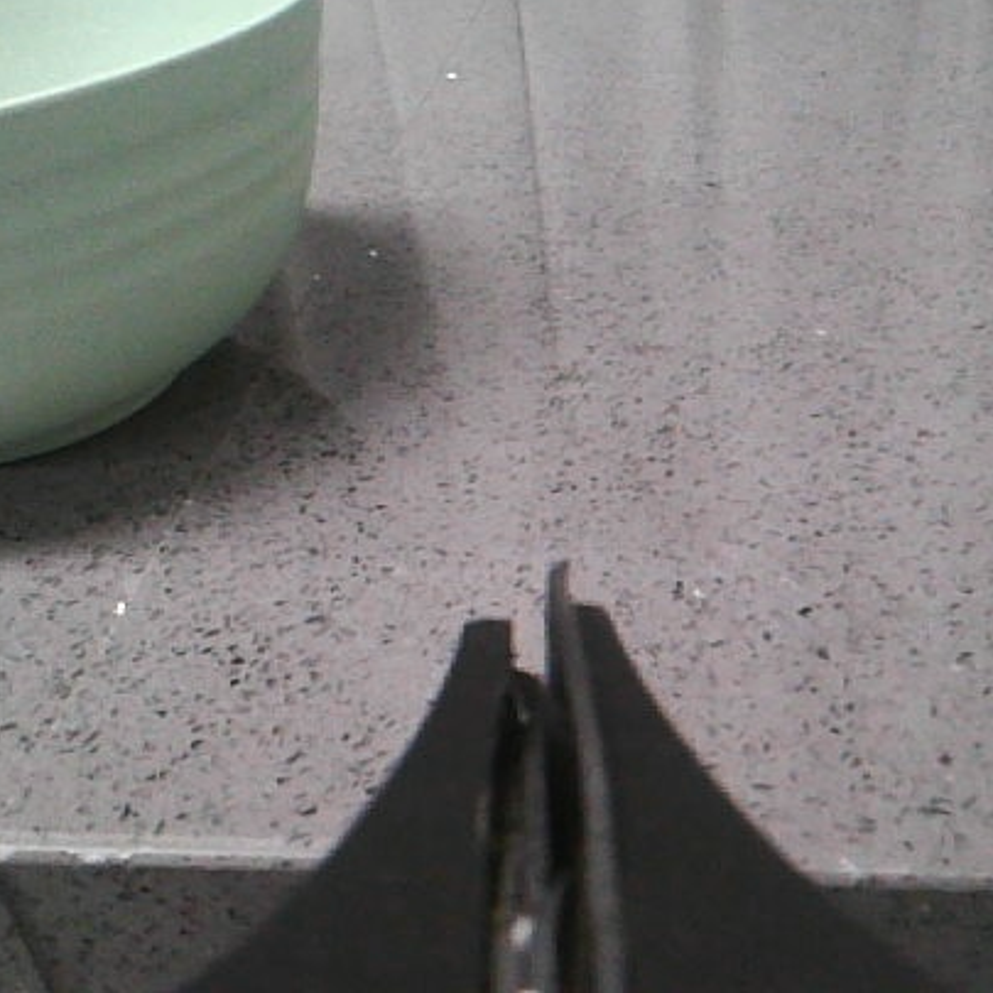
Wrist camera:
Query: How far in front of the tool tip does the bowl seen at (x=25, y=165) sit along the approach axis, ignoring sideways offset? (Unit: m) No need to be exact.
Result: approx. 0.12 m
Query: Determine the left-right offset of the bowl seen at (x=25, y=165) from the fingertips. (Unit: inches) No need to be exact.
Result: 4 in left
